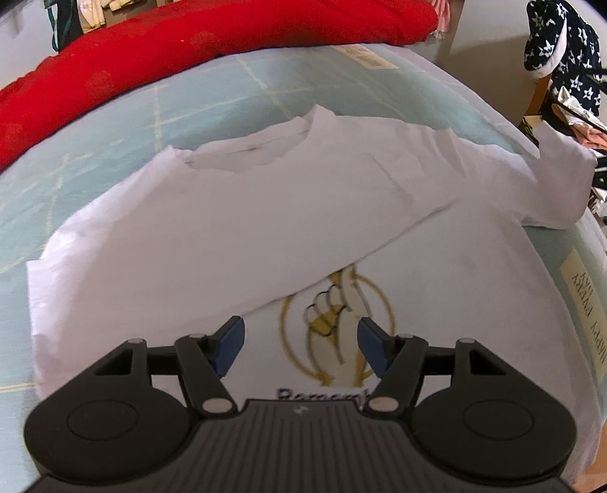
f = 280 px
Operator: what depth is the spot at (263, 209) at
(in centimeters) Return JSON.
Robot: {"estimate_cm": 22.5}
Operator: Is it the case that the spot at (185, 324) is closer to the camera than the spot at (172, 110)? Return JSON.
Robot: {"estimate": true}
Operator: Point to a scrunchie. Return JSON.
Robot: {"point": null}
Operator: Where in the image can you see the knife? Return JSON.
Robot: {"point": null}
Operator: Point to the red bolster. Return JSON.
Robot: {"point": [213, 42]}
